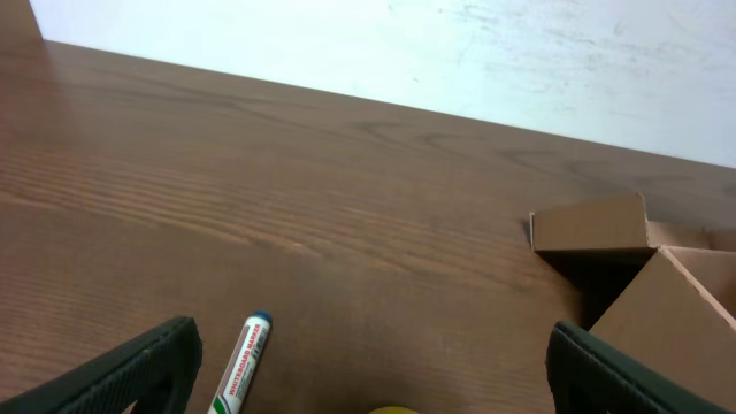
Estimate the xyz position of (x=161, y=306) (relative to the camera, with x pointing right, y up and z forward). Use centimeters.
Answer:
(-14.4, -6.8, 25.5)

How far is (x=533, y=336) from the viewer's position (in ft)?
0.925

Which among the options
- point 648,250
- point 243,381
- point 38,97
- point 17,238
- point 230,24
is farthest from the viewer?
point 230,24

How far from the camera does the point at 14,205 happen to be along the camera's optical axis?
306 mm

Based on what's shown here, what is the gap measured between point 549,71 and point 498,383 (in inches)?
17.79

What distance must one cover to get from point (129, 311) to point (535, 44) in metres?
0.552

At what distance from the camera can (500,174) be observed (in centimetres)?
46.2

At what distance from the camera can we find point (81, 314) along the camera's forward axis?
0.241 meters

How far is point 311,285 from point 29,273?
0.643 ft

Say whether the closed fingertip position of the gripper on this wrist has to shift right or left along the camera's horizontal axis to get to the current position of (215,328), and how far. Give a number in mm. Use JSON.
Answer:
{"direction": "left", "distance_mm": 103}

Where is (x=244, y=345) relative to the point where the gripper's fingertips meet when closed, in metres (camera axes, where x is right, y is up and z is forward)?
(-0.076, -0.050, 0.130)

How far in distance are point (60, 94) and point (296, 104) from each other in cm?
28.9

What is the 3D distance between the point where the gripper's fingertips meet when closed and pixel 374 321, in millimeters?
183

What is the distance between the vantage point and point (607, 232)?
267 millimetres

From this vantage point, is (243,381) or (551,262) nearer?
(243,381)

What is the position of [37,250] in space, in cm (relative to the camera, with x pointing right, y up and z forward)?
(-24.9, -3.2, 27.5)

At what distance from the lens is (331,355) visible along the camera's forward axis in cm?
24.6

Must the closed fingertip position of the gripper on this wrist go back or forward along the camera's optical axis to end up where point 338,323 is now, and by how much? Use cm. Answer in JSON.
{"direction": "forward", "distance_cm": 17.0}

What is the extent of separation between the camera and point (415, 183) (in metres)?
0.420

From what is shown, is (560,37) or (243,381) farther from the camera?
(560,37)

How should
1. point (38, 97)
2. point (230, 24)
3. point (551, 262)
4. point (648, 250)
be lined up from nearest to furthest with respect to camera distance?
point (648, 250)
point (551, 262)
point (38, 97)
point (230, 24)

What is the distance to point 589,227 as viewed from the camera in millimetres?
287

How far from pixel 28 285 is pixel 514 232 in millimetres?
399

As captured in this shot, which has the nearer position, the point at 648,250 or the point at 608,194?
the point at 648,250

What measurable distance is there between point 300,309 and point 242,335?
4.8 cm

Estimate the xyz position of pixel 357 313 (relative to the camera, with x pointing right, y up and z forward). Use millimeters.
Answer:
(-11, -78, 275)

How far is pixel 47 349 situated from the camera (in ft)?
0.724
